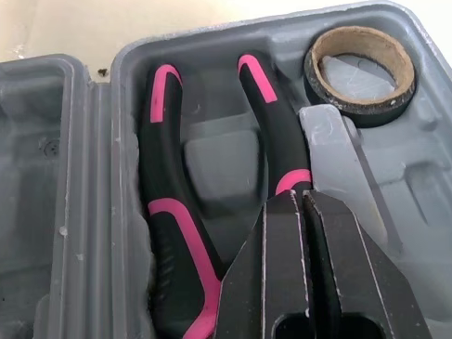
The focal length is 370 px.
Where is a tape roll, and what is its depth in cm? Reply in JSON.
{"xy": [368, 43], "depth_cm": 13.3}
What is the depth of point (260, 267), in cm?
6.5
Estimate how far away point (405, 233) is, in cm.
10.5
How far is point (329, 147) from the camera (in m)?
0.111
